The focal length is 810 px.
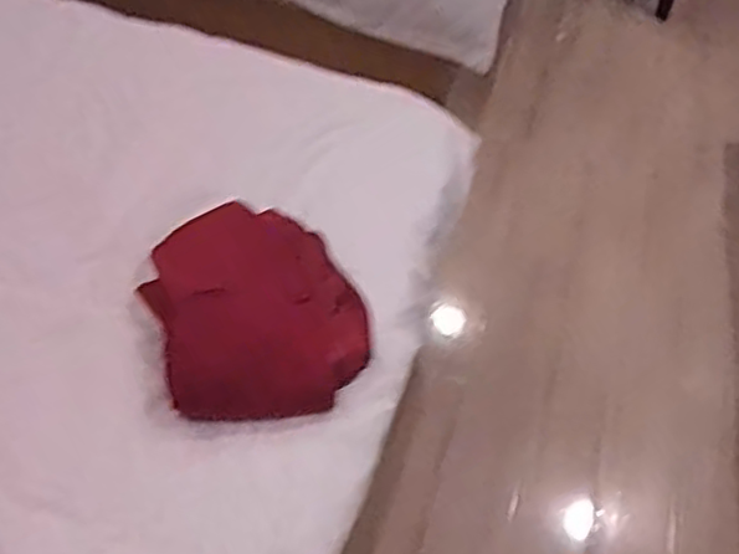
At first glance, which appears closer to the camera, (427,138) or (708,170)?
(427,138)

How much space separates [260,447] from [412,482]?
0.617 meters

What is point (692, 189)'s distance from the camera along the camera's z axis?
215.5cm

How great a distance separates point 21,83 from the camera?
4.988ft

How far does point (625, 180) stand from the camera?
7.147 feet

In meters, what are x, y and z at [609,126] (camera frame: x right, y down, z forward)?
(0.684, -0.430, 2.298)

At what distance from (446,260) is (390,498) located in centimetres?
84.2

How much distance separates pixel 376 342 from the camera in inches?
45.56

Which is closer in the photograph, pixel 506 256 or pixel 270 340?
pixel 270 340

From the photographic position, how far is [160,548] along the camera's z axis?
3.064 feet

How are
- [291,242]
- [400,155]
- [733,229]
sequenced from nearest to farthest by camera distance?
1. [291,242]
2. [400,155]
3. [733,229]

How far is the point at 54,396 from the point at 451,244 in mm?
1379

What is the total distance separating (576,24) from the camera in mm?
2660

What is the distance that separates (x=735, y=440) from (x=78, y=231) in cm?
142.1

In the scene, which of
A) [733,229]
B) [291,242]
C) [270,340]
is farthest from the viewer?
[733,229]

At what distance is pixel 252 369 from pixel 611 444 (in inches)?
35.28

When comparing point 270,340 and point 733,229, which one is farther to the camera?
point 733,229

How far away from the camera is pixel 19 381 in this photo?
105.1cm

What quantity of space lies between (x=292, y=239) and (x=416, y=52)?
1.084 m

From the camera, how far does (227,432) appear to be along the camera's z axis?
3.423ft

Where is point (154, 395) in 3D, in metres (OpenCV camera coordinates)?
(-0.280, 0.155, 1.055)

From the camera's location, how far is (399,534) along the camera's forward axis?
153.8 cm

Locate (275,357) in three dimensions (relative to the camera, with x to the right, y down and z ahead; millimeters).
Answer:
(-126, 107, 1081)
